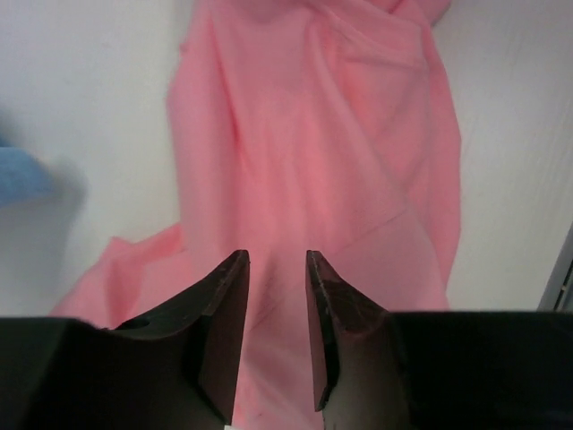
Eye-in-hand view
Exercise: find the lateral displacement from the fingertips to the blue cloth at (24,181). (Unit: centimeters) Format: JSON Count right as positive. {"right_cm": -15.6}
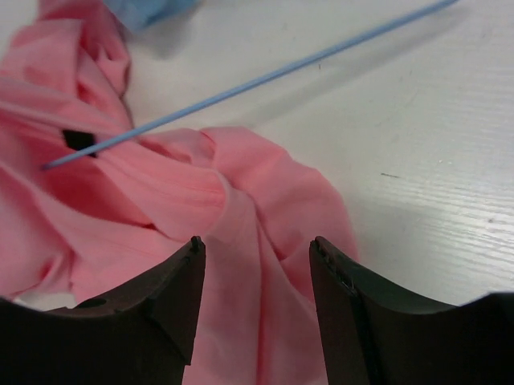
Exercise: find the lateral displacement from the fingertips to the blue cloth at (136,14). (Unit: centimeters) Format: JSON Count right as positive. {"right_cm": -7.6}
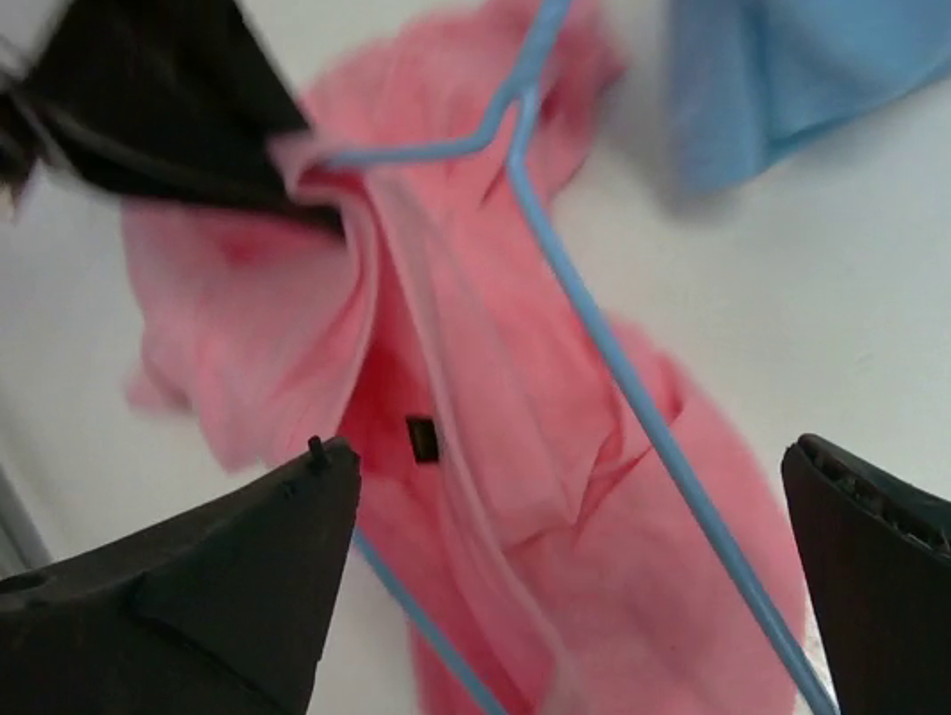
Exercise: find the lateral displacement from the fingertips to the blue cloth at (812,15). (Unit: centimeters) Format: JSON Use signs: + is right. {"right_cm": 8.6}
